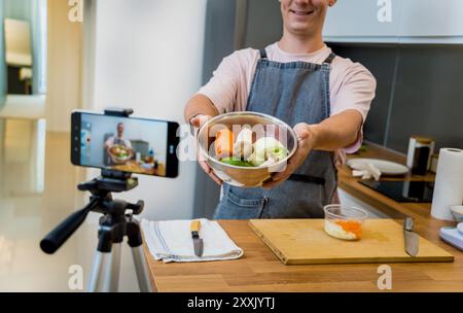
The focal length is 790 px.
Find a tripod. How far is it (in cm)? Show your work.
Location: (107, 231)
Opposite edges: (102, 170), (112, 290)
Size in pixels = sqrt((112 - 102)^2 + (290 - 170)^2) = 120 px
Actual size: about 23.5 cm
Depth = focal length * actual size / size in pixels = 790 * 23.5 / 120 = 154.7 cm
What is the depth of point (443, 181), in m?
1.907
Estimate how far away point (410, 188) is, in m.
2.099
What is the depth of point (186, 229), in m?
1.694
